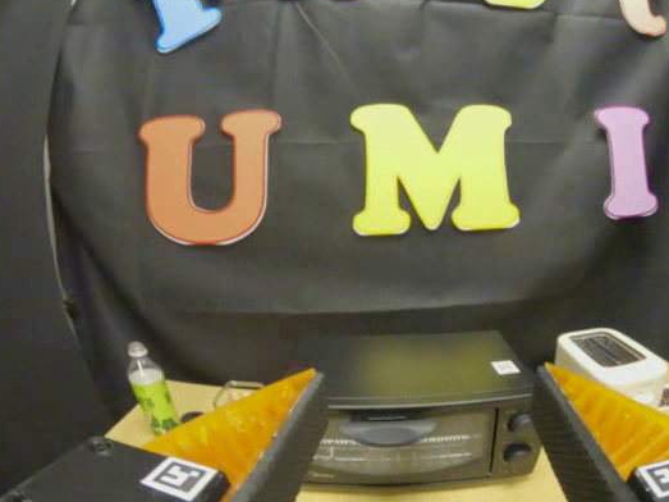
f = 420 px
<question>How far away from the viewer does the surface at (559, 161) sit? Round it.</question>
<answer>0.80 m.</answer>
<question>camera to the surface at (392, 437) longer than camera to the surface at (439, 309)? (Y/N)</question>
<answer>N.</answer>
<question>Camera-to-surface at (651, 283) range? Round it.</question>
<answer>0.79 m.</answer>
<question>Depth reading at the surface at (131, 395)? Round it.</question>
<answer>0.87 m.</answer>
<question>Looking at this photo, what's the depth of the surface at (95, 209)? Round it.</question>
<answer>0.82 m.</answer>
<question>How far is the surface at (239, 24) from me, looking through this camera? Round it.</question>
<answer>0.83 m.</answer>
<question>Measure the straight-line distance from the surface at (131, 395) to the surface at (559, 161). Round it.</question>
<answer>1.17 m.</answer>
